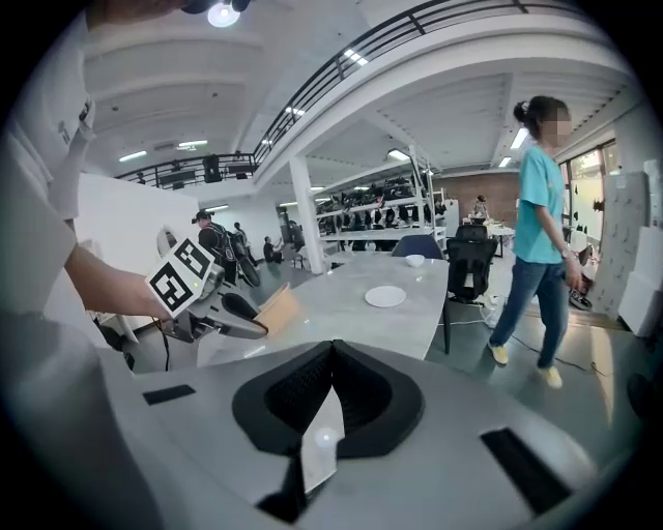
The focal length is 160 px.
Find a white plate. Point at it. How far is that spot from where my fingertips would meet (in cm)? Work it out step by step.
Where the fingertips would meet: at (321, 336), depth ≈ 10.7 cm
White plate: at (387, 295), depth ≈ 58.6 cm
Ahead = object depth - fingertip depth = 58.6 - 10.7 = 47.9 cm
Right of the fingertips ≈ 22.7 cm
Down from the fingertips ≈ 7.4 cm
Total distance = √(ahead² + right² + down²) = √(47.9² + 22.7² + 7.4²) = 53.5 cm
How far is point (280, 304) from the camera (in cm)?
25.5
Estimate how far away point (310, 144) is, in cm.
229.8
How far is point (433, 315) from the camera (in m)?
0.423
